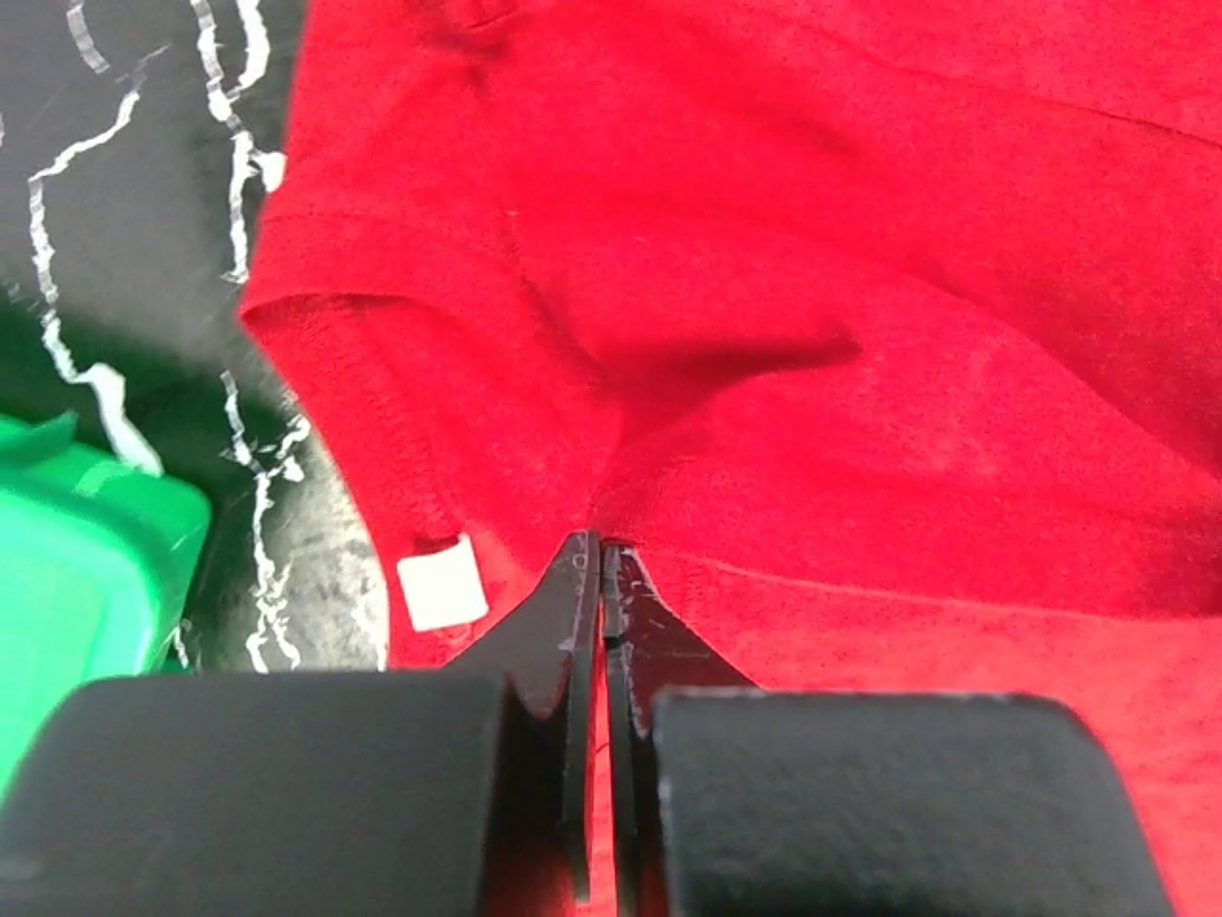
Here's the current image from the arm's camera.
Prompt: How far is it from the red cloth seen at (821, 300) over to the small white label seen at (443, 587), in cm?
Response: 12.6 cm.

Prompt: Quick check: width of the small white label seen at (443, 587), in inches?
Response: 0.8 in.

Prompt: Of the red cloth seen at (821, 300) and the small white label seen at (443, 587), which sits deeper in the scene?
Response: The small white label.

